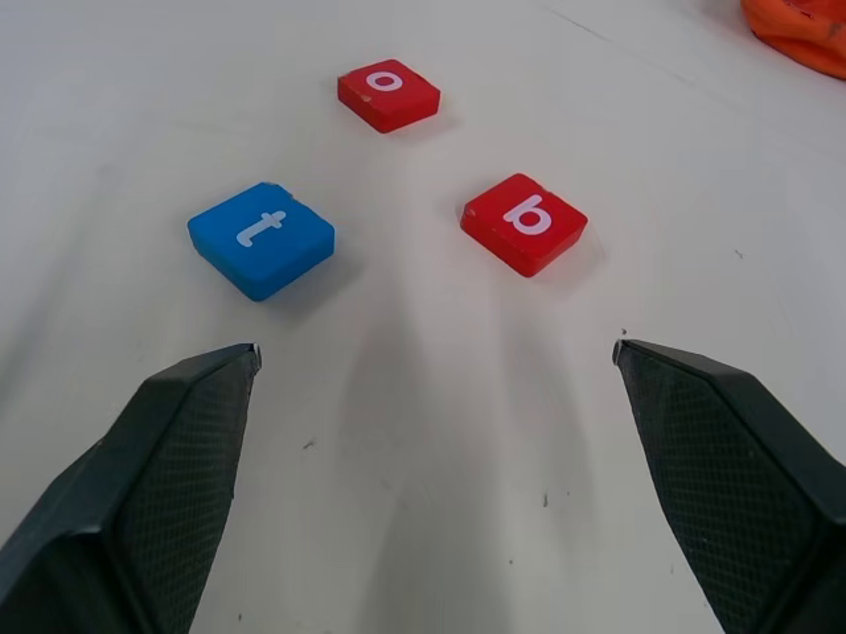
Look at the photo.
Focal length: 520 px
The estimated depth of the blue block from the camera is 14.6cm.
To grasp the blue block, the gripper must open about 3.1cm.
